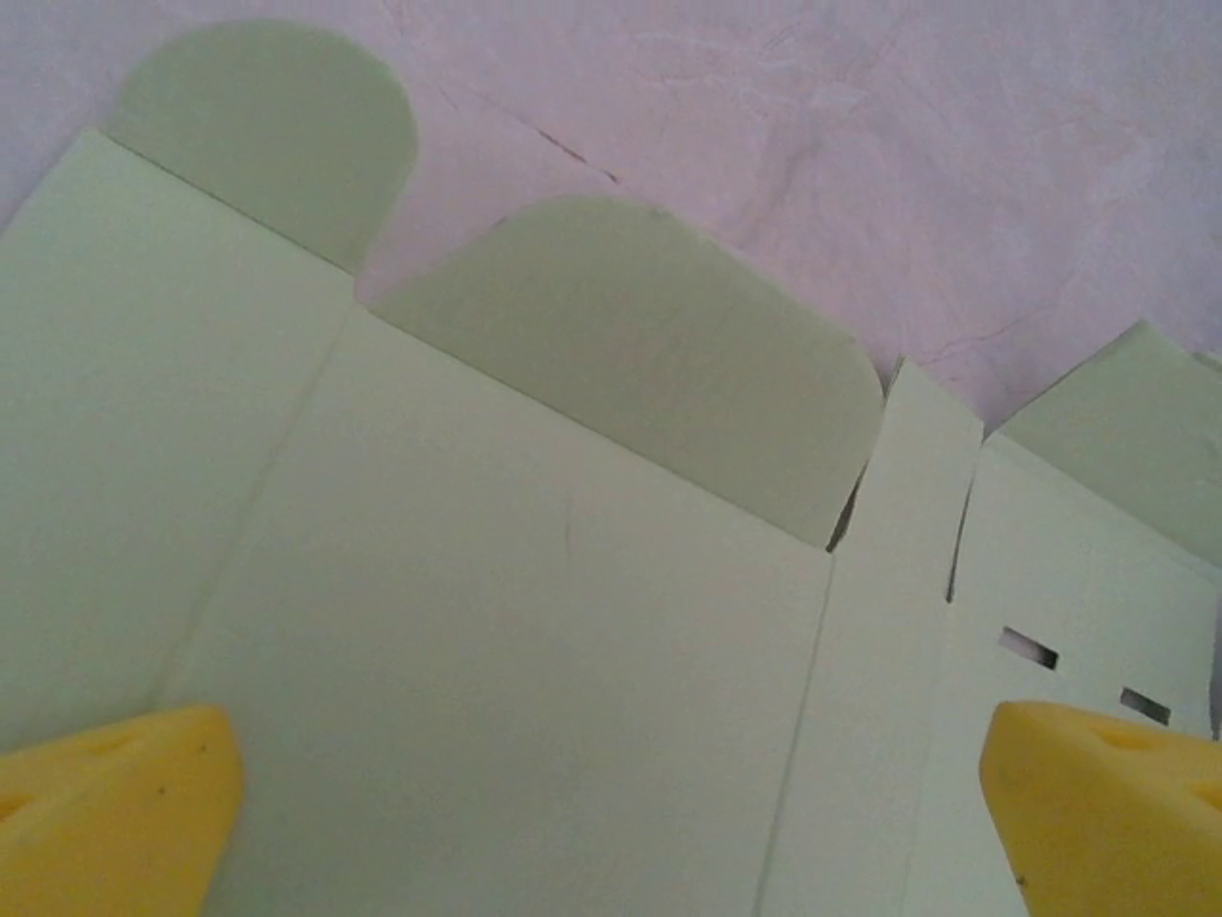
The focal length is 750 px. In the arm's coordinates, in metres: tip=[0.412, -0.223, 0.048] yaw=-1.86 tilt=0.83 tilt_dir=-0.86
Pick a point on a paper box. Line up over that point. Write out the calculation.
Paper box: pixel (541, 606)
Where the gripper would land: (514, 721)
Gap right in the picture ≈ 0.004 m
Gap up in the picture ≈ 0.018 m
Picture right, in the arm's axes = (cos(yaw), sin(yaw)) = (cos(-1.86), sin(-1.86)) = (-0.285, -0.958)
Picture up, in the arm's axes = (-sin(yaw), cos(yaw)) = (0.958, -0.285)
Move = gap right × picture right + gap up × picture up = 0.004 × (-0.285, -0.958) + 0.018 × (0.958, -0.285) = (0.016, -0.009) m
New position = tip + move = (0.412, -0.223) + (0.016, -0.009) = (0.428, -0.232) m
Length of the move = √(0.016² + (-0.009)²) = 0.018 m
Lined up already (within 0.02 m)? 0.018 < 0.02, so yes
